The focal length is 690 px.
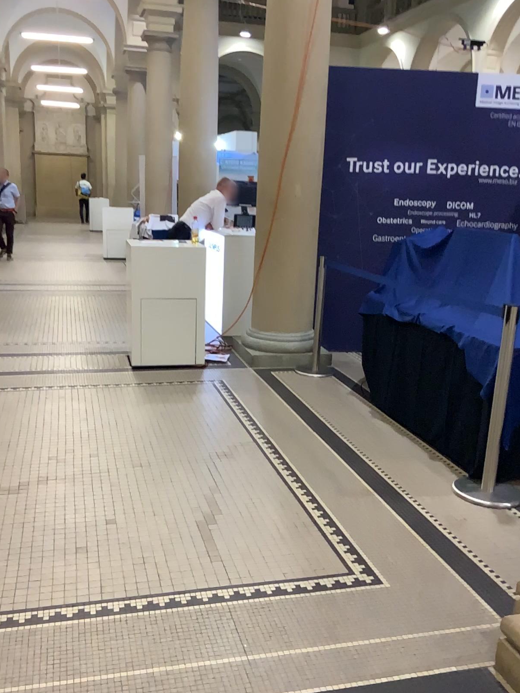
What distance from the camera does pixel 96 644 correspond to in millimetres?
2186

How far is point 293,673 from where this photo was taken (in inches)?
82.6

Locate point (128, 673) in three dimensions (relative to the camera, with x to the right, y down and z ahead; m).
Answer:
(-0.40, 0.99, 2.06)

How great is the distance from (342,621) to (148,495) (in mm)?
1219

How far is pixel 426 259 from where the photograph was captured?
181 inches

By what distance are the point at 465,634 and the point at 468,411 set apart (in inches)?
62.2

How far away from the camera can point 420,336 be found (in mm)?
4255

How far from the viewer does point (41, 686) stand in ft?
6.54

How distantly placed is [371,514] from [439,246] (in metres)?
2.06

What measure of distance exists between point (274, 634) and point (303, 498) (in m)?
1.04

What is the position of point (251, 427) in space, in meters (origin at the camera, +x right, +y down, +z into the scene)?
(-0.05, 0.49, 4.20)

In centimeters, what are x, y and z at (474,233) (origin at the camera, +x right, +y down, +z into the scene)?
(132, -70, 428)

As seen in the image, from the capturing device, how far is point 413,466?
373 centimetres

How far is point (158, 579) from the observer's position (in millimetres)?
2565

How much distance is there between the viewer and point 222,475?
11.5ft

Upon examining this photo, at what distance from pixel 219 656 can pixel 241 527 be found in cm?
86

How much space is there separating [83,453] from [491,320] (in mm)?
2276

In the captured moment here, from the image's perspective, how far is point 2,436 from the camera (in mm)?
3876
